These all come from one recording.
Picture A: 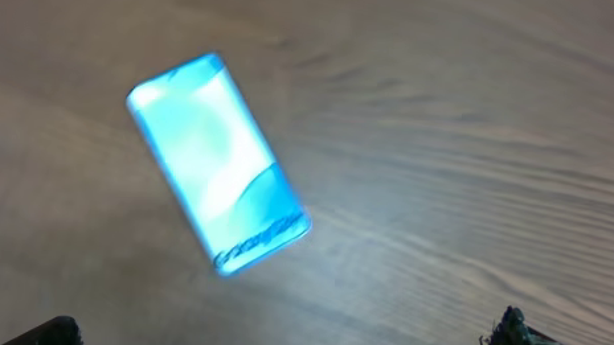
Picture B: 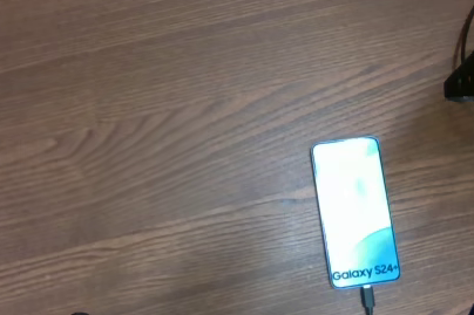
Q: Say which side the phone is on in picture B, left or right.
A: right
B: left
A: A
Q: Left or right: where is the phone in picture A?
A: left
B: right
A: A
